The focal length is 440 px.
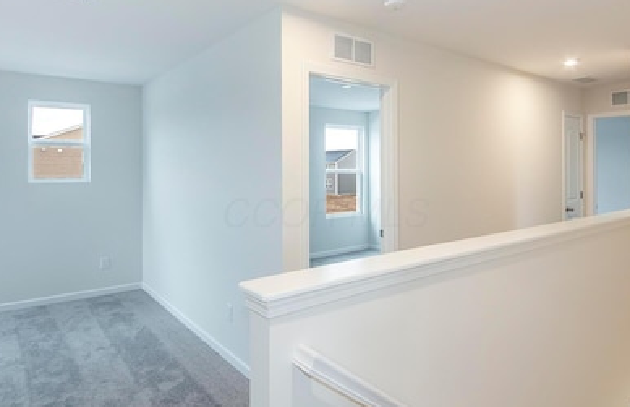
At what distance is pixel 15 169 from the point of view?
5167 millimetres

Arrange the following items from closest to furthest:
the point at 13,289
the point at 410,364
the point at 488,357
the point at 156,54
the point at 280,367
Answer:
the point at 280,367 < the point at 410,364 < the point at 488,357 < the point at 156,54 < the point at 13,289

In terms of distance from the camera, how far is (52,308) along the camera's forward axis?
5.22m

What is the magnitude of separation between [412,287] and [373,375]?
0.38 meters

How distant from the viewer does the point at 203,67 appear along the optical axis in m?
4.23

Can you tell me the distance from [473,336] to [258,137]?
2.06 metres

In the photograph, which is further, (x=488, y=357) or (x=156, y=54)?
(x=156, y=54)

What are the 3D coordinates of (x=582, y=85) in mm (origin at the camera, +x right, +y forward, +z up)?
(3452, 5629, 1520)

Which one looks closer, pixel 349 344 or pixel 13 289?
pixel 349 344

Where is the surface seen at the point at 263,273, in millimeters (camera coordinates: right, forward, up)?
(-381, 3271, -520)

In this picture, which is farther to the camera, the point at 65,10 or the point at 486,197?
the point at 486,197

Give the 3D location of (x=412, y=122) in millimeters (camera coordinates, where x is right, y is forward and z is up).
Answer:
(858, 3863, 707)

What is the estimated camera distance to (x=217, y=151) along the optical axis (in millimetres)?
3925

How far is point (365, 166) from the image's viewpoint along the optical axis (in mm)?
8244

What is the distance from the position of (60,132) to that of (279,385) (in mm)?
5335

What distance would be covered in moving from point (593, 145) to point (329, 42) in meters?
4.42

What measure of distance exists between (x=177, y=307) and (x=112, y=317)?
735 millimetres

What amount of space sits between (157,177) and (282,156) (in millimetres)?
2845

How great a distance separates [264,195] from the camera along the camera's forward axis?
3238 mm

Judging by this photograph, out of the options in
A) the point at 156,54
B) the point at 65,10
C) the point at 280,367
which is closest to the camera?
the point at 280,367

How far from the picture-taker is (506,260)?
2.24m

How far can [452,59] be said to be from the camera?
4199 millimetres

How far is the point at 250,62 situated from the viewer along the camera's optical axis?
3.43 m
